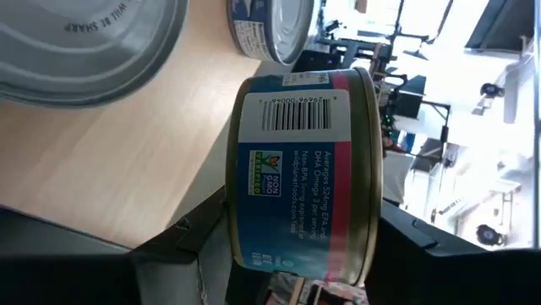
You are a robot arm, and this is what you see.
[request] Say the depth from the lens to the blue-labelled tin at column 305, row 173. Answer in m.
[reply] 0.076 m.
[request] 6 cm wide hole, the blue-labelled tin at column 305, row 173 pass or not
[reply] Yes.
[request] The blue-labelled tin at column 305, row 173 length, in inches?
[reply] 2.6 in.
